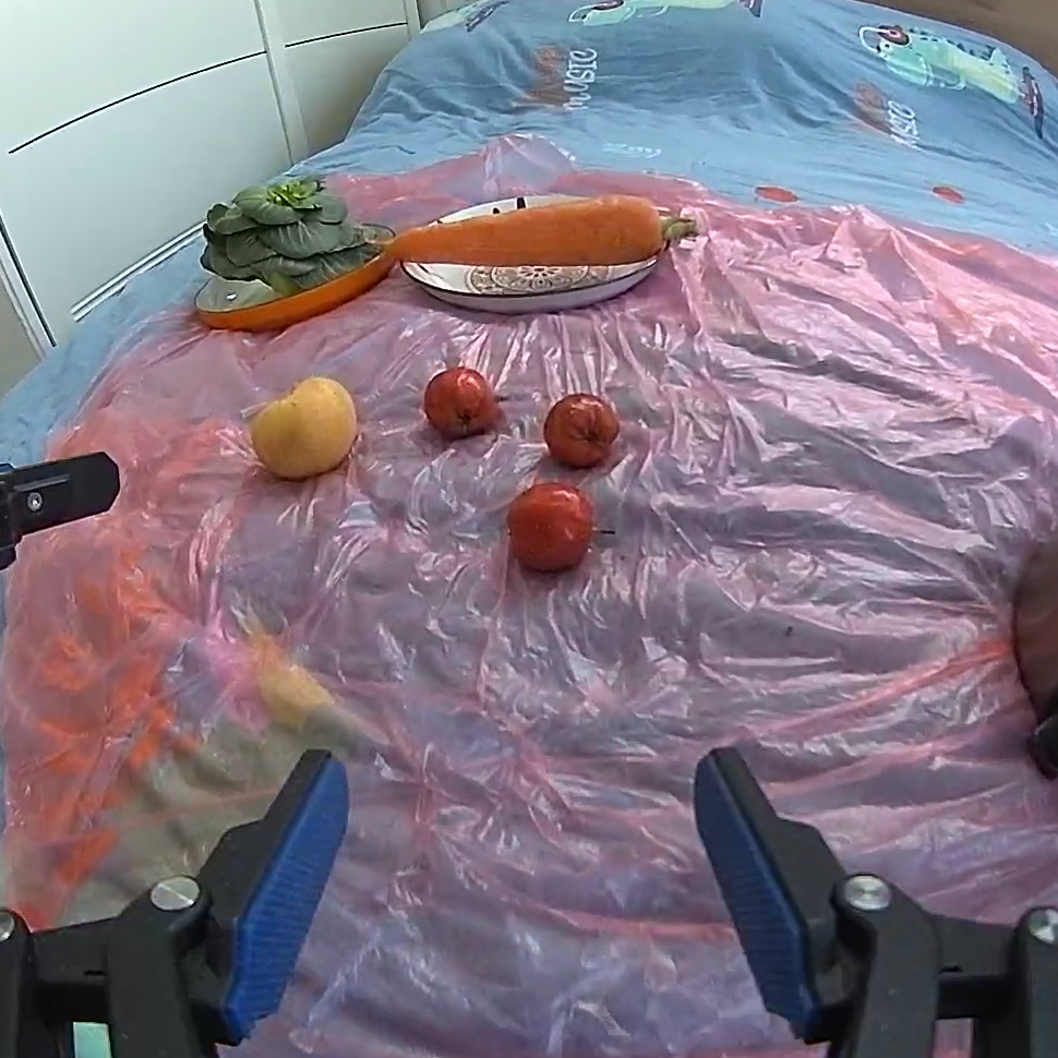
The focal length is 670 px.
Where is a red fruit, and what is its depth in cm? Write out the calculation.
Pixel: (579, 425)
Edges: (544, 430), (618, 430)
Size in pixels = 618 - 544 = 74 px
Real size ≈ 3.2 cm
Distance from the camera = focal length * real size / size in pixels = 670 * 3.2 / 74 = 29.0 cm
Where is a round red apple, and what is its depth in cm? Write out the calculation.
Pixel: (458, 401)
Edges: (425, 414), (494, 391)
Size in pixels = sqrt((494 - 425)^2 + (414 - 391)^2) = 73 px
Real size ≈ 3.4 cm
Distance from the camera = focal length * real size / size in pixels = 670 * 3.4 / 73 = 31.2 cm
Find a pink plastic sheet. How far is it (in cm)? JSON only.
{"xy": [857, 411], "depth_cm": 27.5}
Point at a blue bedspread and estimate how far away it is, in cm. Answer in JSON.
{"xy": [755, 91], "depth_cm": 76.3}
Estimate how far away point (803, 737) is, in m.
0.192
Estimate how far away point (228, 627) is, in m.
0.252
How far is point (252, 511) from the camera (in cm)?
29.5
